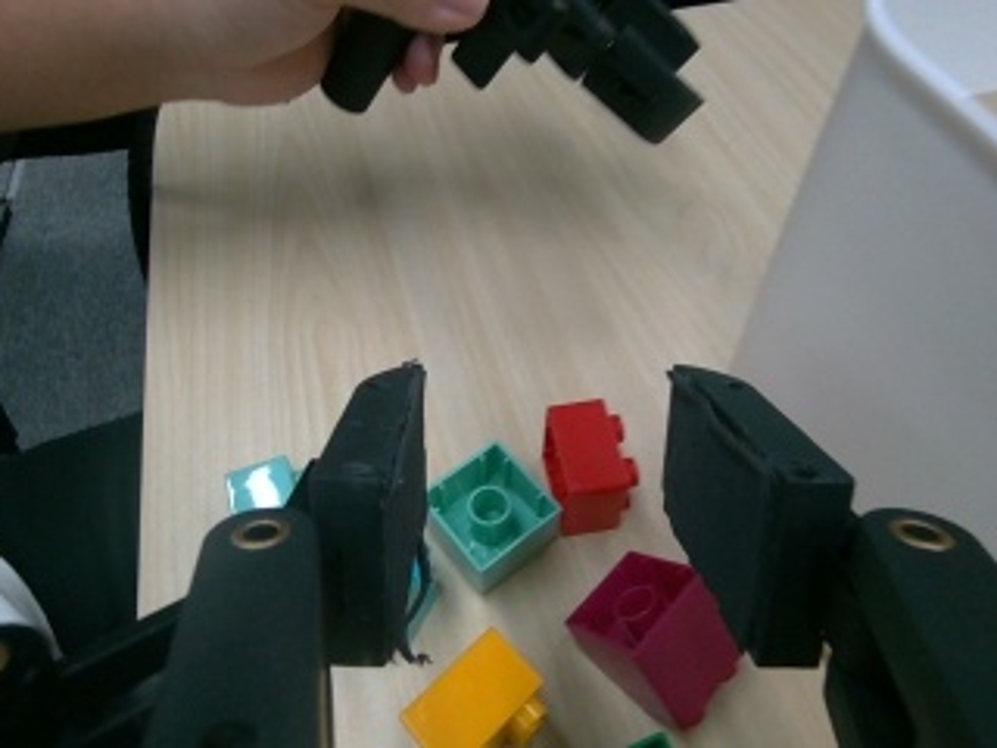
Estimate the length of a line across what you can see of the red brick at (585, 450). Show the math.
Real size ≈ 4.1 cm
Opposite edges: (574, 403), (605, 527)
Apparent size = √((605 − 574)² + (527 − 403)²) = 128 px
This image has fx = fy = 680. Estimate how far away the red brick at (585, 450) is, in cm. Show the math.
Distance = focal length × real size ÷ apparent size = 680 × 4.1 ÷ 128 = 21.8 cm
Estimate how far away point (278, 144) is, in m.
0.353
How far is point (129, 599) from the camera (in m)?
0.279
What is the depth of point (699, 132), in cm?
35.5
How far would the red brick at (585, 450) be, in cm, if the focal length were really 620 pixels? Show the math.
Distance = focal length × real size ÷ apparent size = 620 × 4.1 ÷ 128 = 19.9 cm
